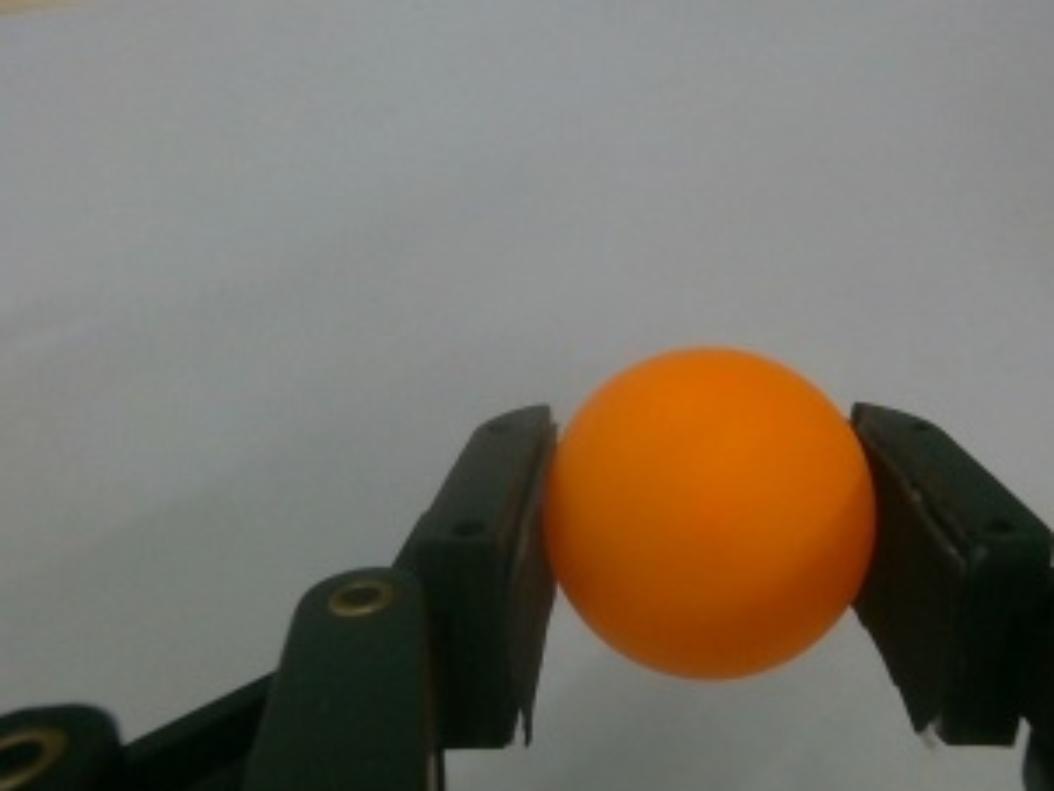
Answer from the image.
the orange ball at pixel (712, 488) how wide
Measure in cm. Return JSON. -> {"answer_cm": 3.5}
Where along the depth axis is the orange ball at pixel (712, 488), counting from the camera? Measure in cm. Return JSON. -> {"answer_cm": 6.8}
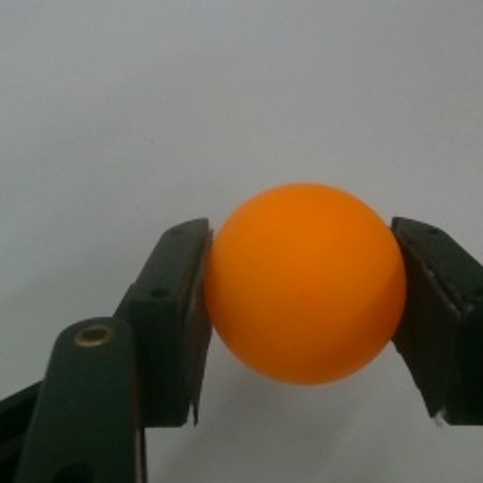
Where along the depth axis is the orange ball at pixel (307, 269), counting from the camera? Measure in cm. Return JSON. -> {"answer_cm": 6.7}
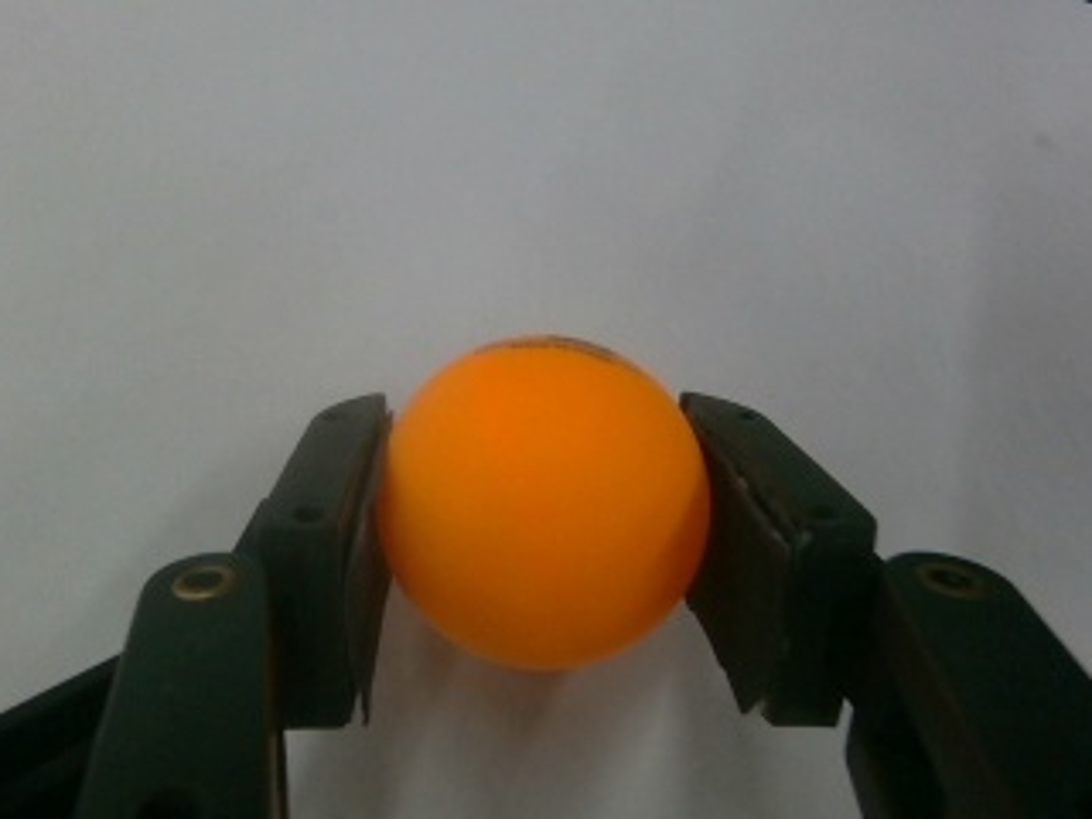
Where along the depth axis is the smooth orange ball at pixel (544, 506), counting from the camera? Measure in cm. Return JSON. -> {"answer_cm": 6.8}
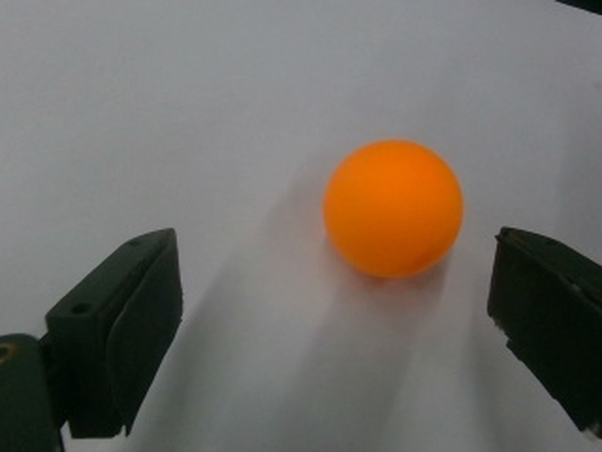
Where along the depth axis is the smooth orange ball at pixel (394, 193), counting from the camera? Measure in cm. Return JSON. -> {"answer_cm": 10.4}
